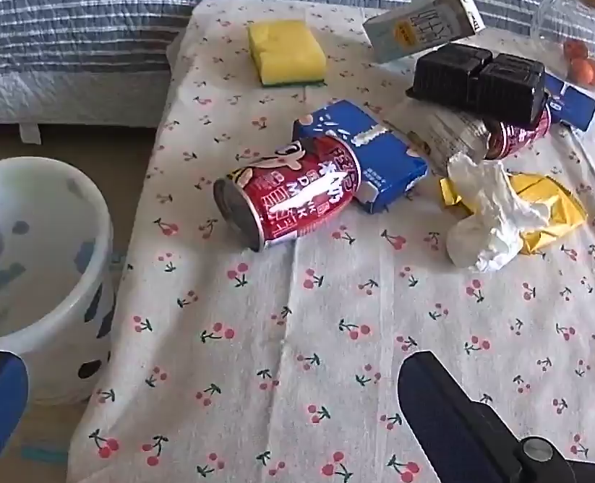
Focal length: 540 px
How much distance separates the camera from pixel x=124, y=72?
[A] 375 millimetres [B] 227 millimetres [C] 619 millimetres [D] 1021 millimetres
C
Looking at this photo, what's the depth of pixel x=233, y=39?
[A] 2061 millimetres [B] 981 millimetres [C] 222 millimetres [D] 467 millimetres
D
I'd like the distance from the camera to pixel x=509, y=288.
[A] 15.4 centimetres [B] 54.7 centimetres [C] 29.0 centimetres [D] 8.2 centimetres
C
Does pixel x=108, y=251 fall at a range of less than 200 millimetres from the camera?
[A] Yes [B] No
B
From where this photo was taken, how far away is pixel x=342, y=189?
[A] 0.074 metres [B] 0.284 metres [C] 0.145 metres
B
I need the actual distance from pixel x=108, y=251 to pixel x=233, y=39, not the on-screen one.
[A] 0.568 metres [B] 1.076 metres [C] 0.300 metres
C
